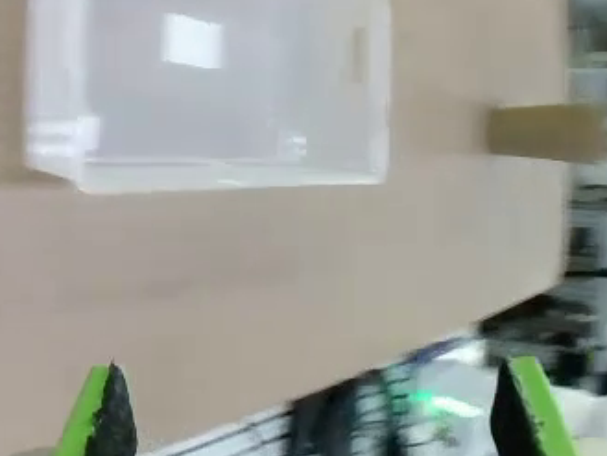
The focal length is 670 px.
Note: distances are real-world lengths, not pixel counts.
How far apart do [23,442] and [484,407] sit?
821mm

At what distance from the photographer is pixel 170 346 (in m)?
0.489

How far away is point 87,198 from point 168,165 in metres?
0.068

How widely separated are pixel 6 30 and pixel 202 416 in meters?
0.326

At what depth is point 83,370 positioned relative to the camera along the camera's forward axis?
0.431 meters

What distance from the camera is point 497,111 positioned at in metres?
0.894

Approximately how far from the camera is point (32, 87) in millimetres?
377

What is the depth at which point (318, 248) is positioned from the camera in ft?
2.005

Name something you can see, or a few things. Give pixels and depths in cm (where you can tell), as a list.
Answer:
- cup (550, 133): 83.7 cm
- basket (205, 172)

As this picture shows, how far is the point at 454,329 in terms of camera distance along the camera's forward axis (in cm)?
84.3

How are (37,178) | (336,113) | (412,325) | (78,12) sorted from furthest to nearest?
(412,325) → (336,113) → (37,178) → (78,12)

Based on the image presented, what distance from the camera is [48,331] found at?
0.409m

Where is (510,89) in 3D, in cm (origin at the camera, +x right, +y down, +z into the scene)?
(30.2, -20.0, 92.9)

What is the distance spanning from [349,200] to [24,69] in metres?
0.351

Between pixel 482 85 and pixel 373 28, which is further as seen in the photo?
pixel 482 85

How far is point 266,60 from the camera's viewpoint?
0.541 m

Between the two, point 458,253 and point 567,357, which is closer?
point 458,253

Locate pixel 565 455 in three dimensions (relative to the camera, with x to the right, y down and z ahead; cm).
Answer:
(4.6, 4.1, 10.8)
